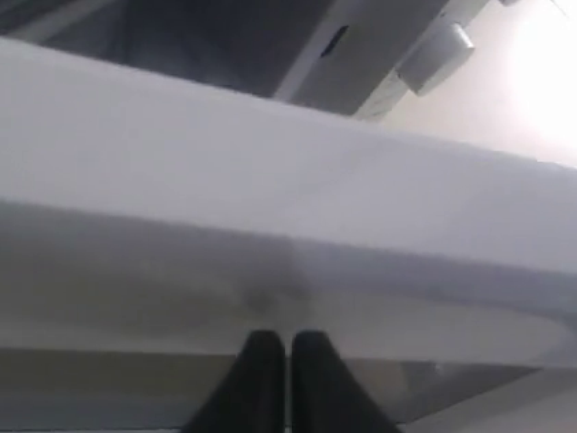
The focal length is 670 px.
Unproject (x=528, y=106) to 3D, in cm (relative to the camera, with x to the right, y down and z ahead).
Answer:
(22.5, -10.3, 63.7)

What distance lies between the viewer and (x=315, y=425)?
8.2cm

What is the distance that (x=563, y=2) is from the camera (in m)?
0.776

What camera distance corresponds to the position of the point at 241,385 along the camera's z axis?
9.1 cm

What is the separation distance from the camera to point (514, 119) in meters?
0.615

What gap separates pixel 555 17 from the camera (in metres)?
0.749

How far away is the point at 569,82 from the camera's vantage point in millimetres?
688

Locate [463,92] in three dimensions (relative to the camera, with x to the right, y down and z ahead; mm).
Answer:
(156, -110, 604)

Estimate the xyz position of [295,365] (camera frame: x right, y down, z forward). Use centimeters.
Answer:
(0.1, 2.3, 10.2)

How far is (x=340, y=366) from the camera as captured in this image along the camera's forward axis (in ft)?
0.322

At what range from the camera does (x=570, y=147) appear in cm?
63.1

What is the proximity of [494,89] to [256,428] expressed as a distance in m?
0.595

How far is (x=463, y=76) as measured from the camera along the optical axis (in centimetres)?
61.6
